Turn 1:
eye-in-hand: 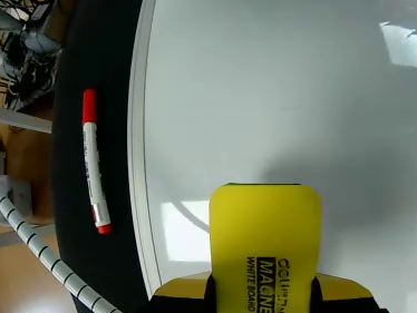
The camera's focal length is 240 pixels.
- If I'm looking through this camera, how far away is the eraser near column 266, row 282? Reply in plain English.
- About 86 mm.
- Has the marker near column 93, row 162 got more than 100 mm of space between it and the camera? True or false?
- True
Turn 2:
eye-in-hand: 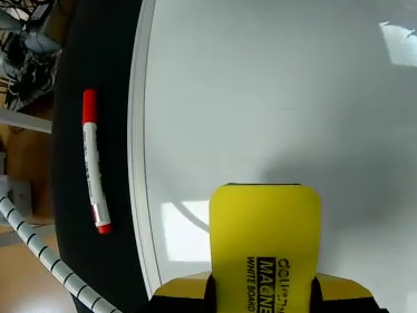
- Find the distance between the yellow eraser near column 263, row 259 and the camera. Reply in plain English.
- Estimated at 88 mm.
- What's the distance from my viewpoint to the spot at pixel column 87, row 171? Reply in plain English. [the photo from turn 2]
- Estimated at 209 mm.
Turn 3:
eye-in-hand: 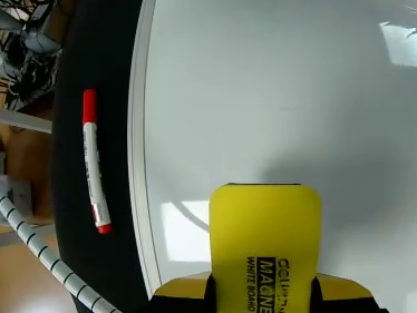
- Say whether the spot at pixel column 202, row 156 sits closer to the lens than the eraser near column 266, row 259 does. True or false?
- False
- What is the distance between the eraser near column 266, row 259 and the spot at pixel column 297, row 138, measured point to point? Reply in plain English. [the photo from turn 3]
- About 110 mm, straight-line.
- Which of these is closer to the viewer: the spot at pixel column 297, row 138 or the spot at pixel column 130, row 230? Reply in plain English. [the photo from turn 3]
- The spot at pixel column 297, row 138 is closest.
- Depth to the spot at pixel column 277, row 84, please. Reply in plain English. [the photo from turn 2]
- Roughly 177 mm.
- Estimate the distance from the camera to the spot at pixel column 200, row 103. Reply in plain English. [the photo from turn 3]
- Around 191 mm.
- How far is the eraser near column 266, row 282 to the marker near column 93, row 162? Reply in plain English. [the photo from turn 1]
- About 191 mm, straight-line.
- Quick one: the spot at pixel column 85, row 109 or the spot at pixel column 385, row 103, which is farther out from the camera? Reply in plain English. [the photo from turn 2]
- Farther: the spot at pixel column 85, row 109
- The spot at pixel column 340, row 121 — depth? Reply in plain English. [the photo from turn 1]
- Approximately 161 mm.
